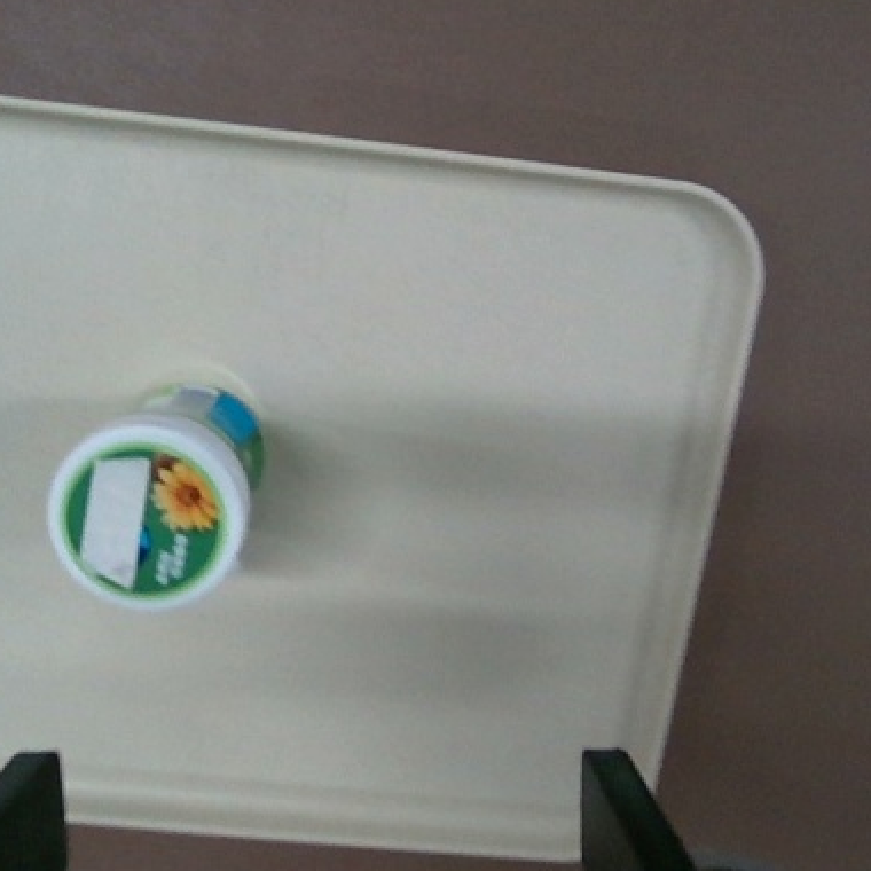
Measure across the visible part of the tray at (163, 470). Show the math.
True size ≈ 27.1 cm
Edge pixels: (119, 824), (208, 124)
Size in pixels = √((208 − 119)² + (824 − 124)²) = 706 px
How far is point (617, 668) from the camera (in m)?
0.35
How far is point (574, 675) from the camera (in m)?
0.35
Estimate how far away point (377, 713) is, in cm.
35.2
